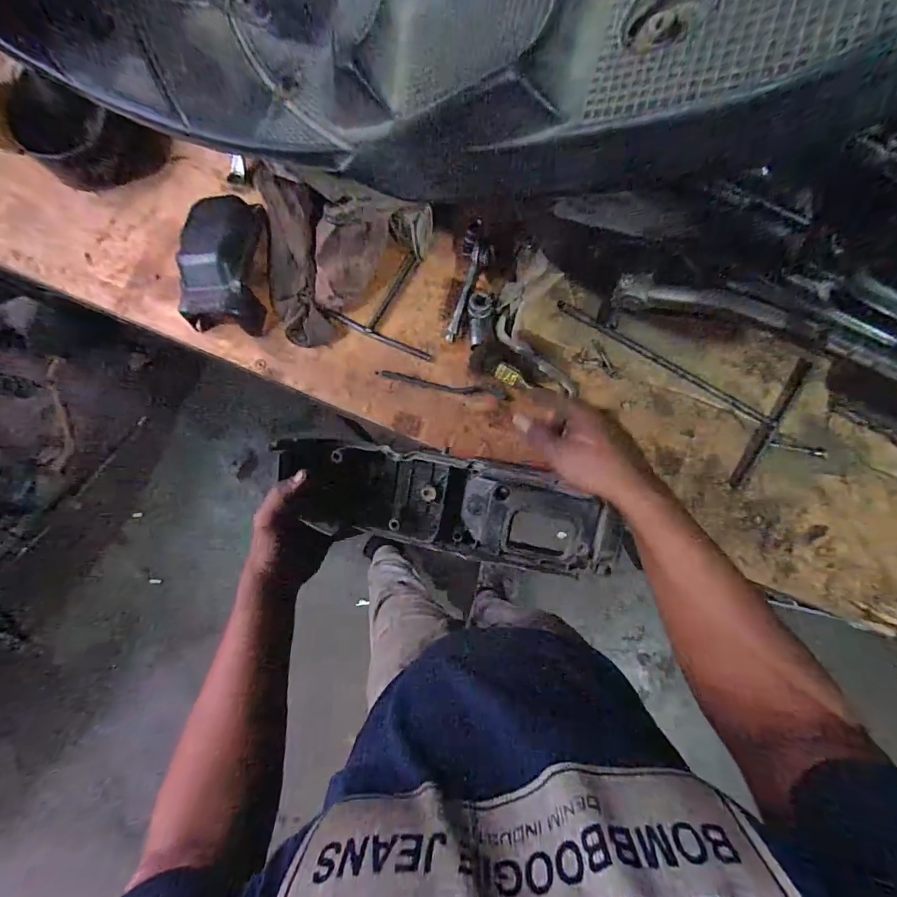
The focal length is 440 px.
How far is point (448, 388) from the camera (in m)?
0.574
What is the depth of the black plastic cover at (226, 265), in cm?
58.3
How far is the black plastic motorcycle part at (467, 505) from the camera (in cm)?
45.9
